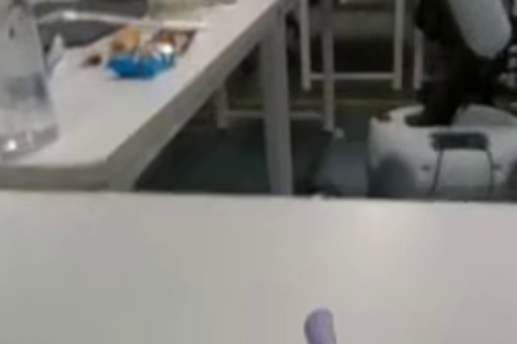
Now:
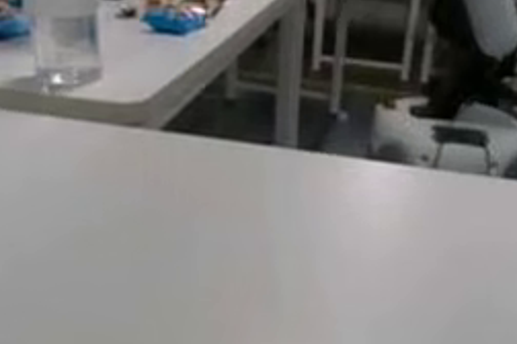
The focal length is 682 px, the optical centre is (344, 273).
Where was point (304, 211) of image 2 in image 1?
[284, 274]
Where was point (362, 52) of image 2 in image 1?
[351, 65]
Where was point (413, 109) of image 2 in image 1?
[409, 119]
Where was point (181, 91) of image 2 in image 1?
[149, 140]
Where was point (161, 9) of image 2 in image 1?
[126, 53]
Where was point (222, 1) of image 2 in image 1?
[191, 35]
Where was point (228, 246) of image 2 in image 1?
[196, 331]
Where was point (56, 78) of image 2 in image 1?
[10, 145]
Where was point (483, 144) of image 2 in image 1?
[484, 147]
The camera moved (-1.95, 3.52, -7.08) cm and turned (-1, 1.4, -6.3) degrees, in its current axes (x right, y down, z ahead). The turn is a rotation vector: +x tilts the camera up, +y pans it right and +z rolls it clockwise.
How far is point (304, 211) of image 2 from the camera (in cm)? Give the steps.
In image 1: (284, 274)
Lens distortion: small
Corrected for the turn = (284, 274) rotated by (1, -1.4, 6.3) degrees = (268, 255)
Shift in y = 255 − 211 = 44 px
Pixels from centre = 255 − 273 = -18 px
Depth = (focal length × move down − pixels from centre × move ahead) / shift = (682 × 3.52 − (-18) × (-7.08)) / 44 = (2400.64 − 127.44) / 44 = 2273.2 / 44 = 51.7 cm
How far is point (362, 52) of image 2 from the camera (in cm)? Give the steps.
In image 1: (351, 65)
Lens distortion: small
Corrected for the turn = (351, 65) rotated by (1, -1.4, 6.3) degrees = (358, 53)
Shift in x = 358 − 362 = -4 px, too small to triangulate
Depth ≈ 409.9 cm
